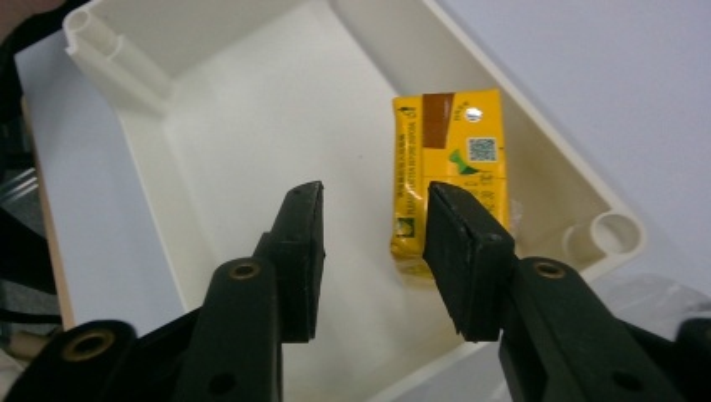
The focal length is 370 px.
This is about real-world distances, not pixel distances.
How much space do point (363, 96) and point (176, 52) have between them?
0.506 feet

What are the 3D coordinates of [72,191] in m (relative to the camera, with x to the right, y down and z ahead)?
(-0.229, -0.007, 0.294)

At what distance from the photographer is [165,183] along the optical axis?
0.261 m

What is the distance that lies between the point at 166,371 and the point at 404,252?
0.267 ft

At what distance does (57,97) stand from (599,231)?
0.426 meters

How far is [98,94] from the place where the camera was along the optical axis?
1.055 ft

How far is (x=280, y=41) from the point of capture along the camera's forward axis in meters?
0.300

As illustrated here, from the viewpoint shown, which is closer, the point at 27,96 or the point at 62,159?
the point at 62,159

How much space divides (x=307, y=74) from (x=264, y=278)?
24.4cm

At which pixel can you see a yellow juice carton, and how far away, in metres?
(451, 158), 0.130 metres

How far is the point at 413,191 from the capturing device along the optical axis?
13.1cm

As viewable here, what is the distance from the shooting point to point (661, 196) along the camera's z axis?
211mm

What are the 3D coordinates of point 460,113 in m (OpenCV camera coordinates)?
(0.039, -0.032, 0.134)

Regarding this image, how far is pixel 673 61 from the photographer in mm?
236

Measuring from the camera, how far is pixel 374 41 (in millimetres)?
277

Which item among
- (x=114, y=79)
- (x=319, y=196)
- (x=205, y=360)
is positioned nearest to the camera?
(x=205, y=360)

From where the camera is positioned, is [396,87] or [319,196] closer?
[319,196]

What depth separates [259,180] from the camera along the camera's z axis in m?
0.264
